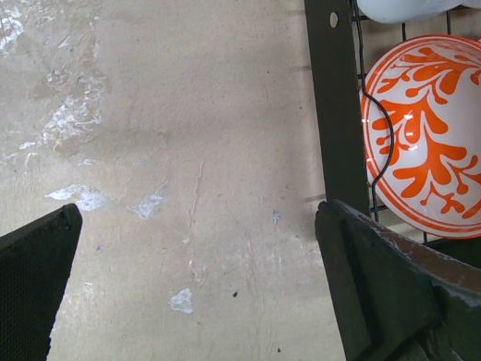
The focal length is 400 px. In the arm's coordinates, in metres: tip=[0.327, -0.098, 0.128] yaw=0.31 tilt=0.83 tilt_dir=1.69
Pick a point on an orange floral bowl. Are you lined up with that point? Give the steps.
Orange floral bowl: at (458, 97)
Where the gripper would land if lowered vertically: (177, 177)
Offset right in the image ≈ 0.171 m
Offset up in the image ≈ 0.052 m
Image right, in the arm's axes = (cos(yaw), sin(yaw)) = (cos(0.31), sin(0.31)) = (0.952, 0.305)
Image up, in the arm's axes = (-sin(yaw), cos(yaw)) = (-0.305, 0.952)
Move = offset right × image right + offset up × image up = 0.171 × (0.952, 0.305) + 0.052 × (-0.305, 0.952) = (0.147, 0.102) m
Target = tip + move = (0.327, -0.098) + (0.147, 0.102) = (0.474, 0.004) m
Distance to move = √(0.147² + 0.102²) = 0.179 m
Lined up (within 0.02 m)? 0.179 ≥ 0.02, so no
